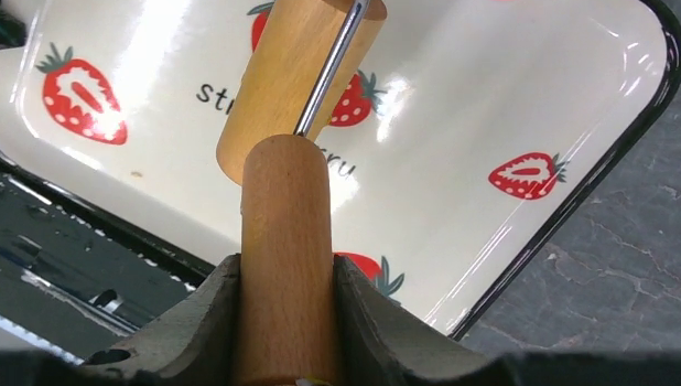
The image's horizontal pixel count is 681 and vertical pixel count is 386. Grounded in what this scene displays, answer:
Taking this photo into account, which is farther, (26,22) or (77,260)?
(77,260)

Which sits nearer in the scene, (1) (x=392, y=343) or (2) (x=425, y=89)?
(1) (x=392, y=343)

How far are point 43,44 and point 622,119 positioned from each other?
0.347 metres

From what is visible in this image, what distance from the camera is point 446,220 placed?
1.043 ft

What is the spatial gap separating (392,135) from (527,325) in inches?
6.85

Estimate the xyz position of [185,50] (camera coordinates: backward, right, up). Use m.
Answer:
(-0.277, -0.092, 0.084)

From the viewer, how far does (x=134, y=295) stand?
339 millimetres

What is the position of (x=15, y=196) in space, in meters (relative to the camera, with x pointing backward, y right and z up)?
(-0.311, -0.227, -0.002)

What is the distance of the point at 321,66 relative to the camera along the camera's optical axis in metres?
0.182

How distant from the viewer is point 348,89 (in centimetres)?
28.7

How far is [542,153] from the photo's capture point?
303 mm

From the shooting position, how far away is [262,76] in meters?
0.190

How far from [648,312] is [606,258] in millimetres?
56

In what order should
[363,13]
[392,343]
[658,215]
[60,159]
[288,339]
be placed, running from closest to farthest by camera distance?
[392,343] → [288,339] → [363,13] → [60,159] → [658,215]

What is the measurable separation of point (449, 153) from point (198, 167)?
0.159 metres

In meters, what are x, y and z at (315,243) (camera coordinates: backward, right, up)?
(-0.130, -0.007, -0.014)

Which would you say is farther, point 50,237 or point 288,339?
point 50,237

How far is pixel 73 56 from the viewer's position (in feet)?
0.909

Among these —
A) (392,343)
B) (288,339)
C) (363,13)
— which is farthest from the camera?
(363,13)

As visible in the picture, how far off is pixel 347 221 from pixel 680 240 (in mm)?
215

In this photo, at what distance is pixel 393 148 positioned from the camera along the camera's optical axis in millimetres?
301

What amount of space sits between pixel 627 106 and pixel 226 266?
0.264 m

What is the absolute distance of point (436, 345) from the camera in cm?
7.9
